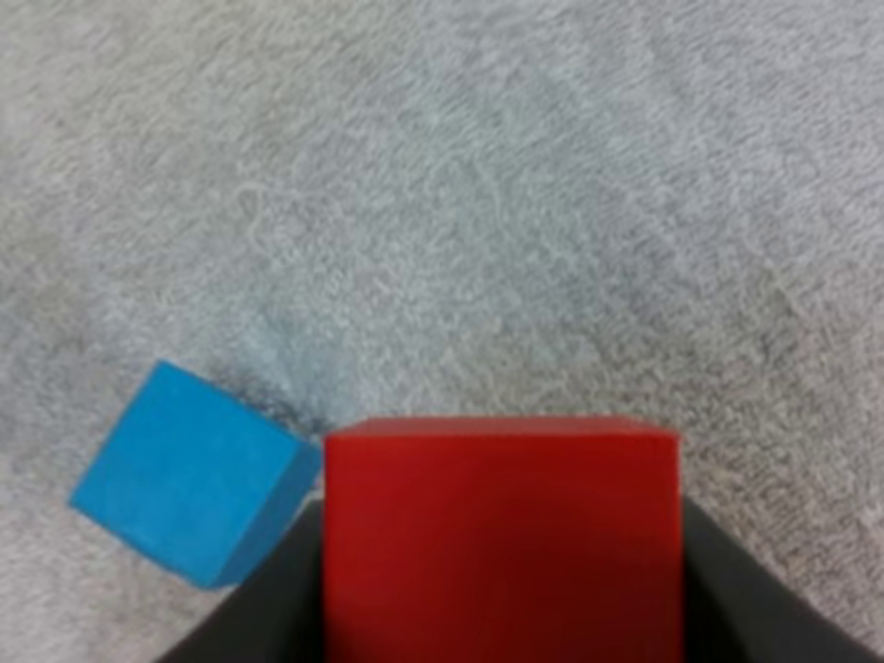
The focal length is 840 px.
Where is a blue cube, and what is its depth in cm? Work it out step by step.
Location: (195, 479)
Edge pixels: (150, 559), (243, 405)
Apparent span = √((243 - 150)² + (559 - 405)²) = 180 px
Physical span ≈ 3.8 cm
Depth = focal length · physical span / apparent span = 840 · 3.8 / 180 = 17.7 cm
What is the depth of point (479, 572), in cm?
9.4
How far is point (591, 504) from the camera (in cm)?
9.5
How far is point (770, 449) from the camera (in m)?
0.23
